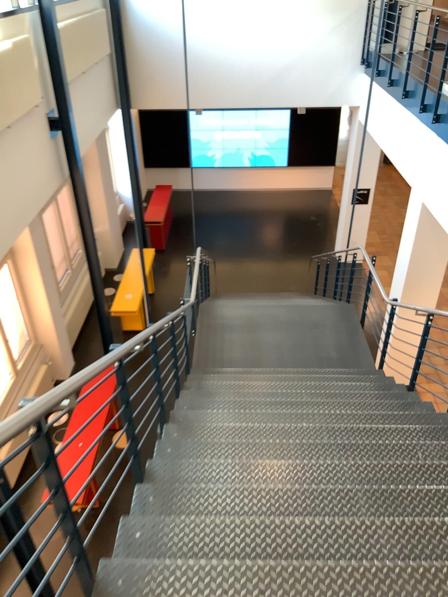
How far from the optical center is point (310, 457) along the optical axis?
3.01 m

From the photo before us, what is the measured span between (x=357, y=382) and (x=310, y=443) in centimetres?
176

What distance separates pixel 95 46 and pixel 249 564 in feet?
8.13

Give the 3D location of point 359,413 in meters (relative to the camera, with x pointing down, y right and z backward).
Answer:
(0.94, 1.06, -3.91)

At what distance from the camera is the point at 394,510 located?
239 centimetres

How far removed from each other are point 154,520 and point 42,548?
0.87 meters

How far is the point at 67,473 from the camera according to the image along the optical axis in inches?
68.9

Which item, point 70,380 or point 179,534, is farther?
point 179,534

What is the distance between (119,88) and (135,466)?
206 centimetres

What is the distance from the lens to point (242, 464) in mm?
2906

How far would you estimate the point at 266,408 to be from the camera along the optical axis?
13.3 ft

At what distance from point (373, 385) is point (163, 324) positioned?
2.12 m

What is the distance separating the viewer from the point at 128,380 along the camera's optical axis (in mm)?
2814

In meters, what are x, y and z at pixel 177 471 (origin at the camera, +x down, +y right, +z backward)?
(1.01, -0.26, -2.82)

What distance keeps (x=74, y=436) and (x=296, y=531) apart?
1073mm

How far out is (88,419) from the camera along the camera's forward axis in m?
1.97

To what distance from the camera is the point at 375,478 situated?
274 cm

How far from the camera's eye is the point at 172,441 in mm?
3326

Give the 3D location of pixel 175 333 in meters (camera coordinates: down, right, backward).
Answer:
(0.38, -0.44, -4.58)
